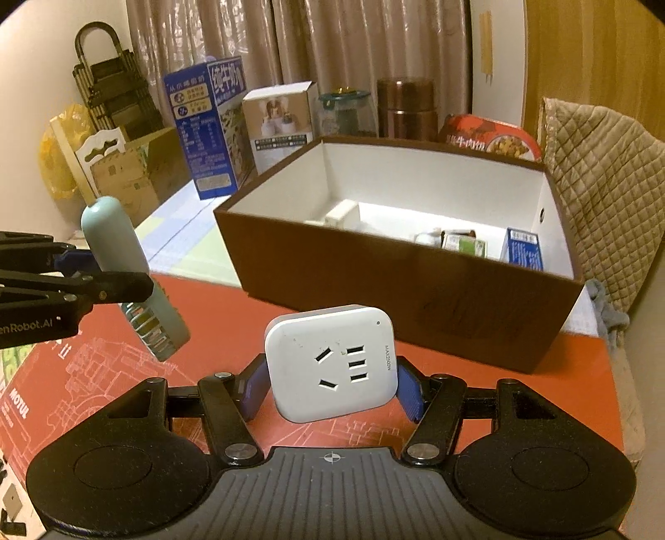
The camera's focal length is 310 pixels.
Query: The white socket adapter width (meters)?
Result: 0.049 meters
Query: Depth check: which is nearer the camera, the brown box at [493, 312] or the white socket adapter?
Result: the white socket adapter
